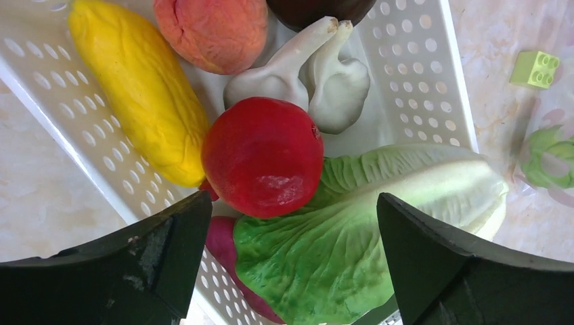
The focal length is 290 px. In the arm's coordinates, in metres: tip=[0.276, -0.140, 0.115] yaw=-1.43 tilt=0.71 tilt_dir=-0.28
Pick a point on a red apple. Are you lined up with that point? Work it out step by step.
Red apple: pixel (262, 156)
Going straight down, the gripper lands at: (283, 192)
Error right in the picture ≈ -0.012 m
Error up in the picture ≈ 0.022 m
Picture right, in the arm's axes = (cos(yaw), sin(yaw)) = (cos(-1.43), sin(-1.43)) = (0.140, -0.990)
Picture up, in the arm's axes = (-sin(yaw), cos(yaw)) = (0.990, 0.140)
Move = error right × picture right + error up × picture up = -0.012 × (0.140, -0.990) + 0.022 × (0.990, 0.140) = (0.020, 0.015) m
New position = tip + move = (0.276, -0.140) + (0.020, 0.015) = (0.296, -0.125) m
Distance to move = √(0.020² + 0.015²) = 0.025 m
Lined up (within 0.02 m)? 0.025 ≥ 0.02, so no
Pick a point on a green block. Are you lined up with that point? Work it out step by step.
Green block: pixel (535, 68)
Going straight down, the gripper lands at: (283, 192)
Error right in the picture ≈ 0.291 m
Error up in the picture ≈ 0.081 m
Picture right, in the arm's axes = (cos(yaw), sin(yaw)) = (cos(-1.43), sin(-1.43)) = (0.140, -0.990)
Picture up, in the arm's axes = (-sin(yaw), cos(yaw)) = (0.990, 0.140)
Move = error right × picture right + error up × picture up = 0.291 × (0.140, -0.990) + 0.081 × (0.990, 0.140) = (0.121, -0.277) m
New position = tip + move = (0.276, -0.140) + (0.121, -0.277) = (0.397, -0.417) m
Distance to move = √(0.121² + (-0.277)²) = 0.302 m
Lined up (within 0.02 m)? 0.302 ≥ 0.02, so no
